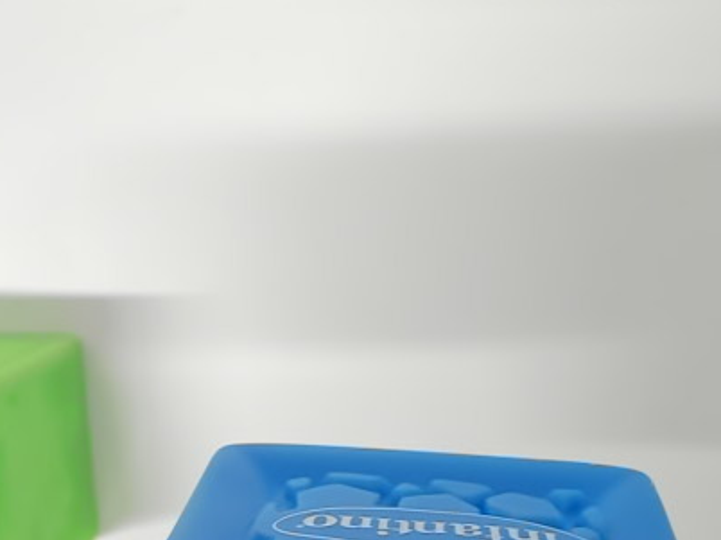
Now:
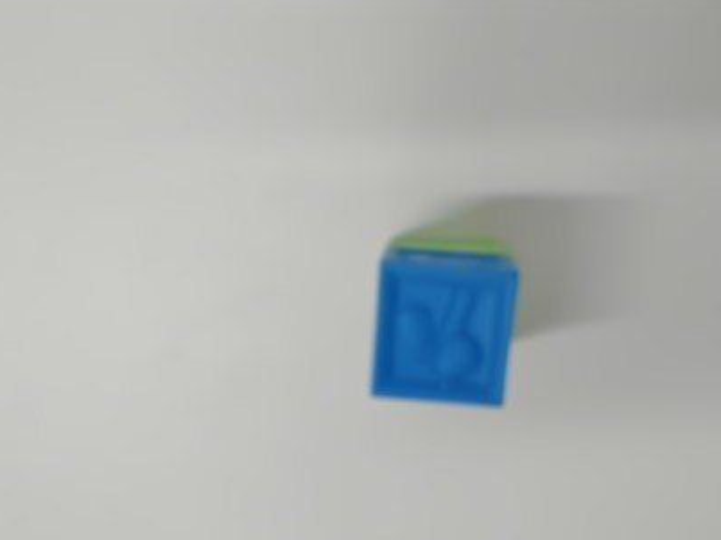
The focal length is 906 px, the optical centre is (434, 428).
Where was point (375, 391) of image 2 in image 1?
out of view
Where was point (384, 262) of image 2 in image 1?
out of view
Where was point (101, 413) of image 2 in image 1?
out of view
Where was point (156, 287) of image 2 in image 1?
out of view
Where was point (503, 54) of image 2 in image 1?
out of view
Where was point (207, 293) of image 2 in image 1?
out of view
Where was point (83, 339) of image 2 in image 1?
out of view
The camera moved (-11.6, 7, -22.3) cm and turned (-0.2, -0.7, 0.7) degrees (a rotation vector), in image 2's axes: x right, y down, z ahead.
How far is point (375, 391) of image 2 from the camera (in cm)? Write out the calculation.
Same point in image 1: out of view, so can't triangulate
Estimated depth ≈ 35.8 cm
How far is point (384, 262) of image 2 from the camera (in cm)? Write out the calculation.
Same point in image 1: out of view, so can't triangulate
Estimated depth ≈ 34.5 cm
